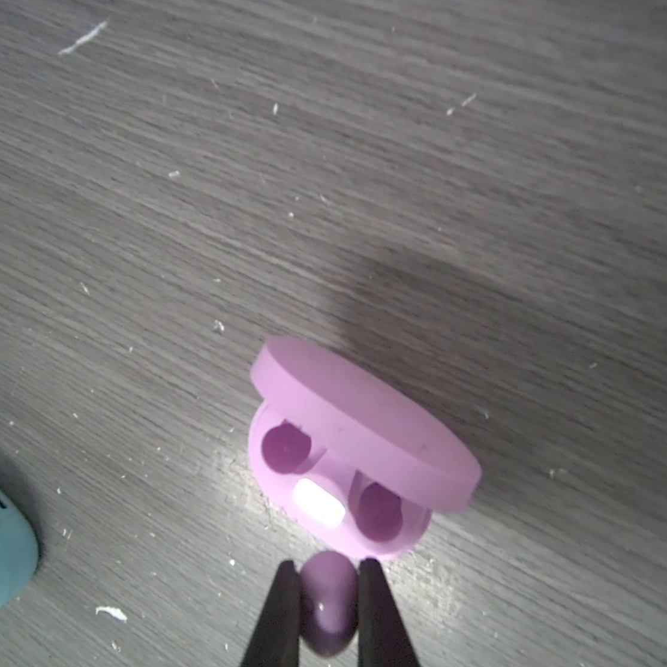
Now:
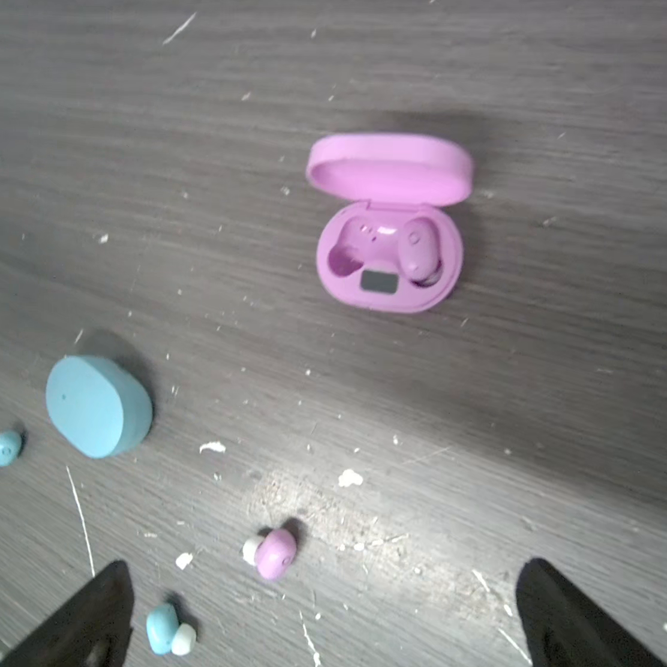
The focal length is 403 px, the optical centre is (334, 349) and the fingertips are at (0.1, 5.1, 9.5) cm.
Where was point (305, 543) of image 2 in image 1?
out of view
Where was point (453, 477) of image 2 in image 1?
out of view
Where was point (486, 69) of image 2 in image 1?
[508, 240]
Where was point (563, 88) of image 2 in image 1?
[608, 301]
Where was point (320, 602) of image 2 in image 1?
out of view
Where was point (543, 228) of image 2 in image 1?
[546, 479]
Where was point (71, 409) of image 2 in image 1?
out of view
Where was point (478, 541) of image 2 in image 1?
out of view
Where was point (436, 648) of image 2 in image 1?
out of view
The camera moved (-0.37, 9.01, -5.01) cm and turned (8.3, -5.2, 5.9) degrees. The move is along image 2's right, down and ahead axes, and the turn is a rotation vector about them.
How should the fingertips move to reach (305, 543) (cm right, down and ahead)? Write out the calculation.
Same point in image 1: out of view, so can't triangulate
Estimated depth ≈ 19.3 cm
Right of the camera ≈ -1.3 cm
Down from the camera ≈ 8.7 cm
From the fingertips = (right, down, depth) - fingertips = (-1.3, 8.7, 19.3) - (0.1, 5.1, 9.5) = (-1.4, 3.6, 9.8) cm
Would the fingertips close on that exact spot? no
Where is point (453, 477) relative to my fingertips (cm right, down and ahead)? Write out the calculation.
Same point in image 1: out of view, so can't triangulate
Estimated depth ≈ 16.9 cm
Right of the camera ≈ 5.0 cm
Down from the camera ≈ 5.0 cm
From the fingertips = (right, down, depth) - fingertips = (5.0, 5.0, 16.9) - (0.1, 5.1, 9.5) = (4.9, -0.1, 7.4) cm
Would the fingertips close on that exact spot? no
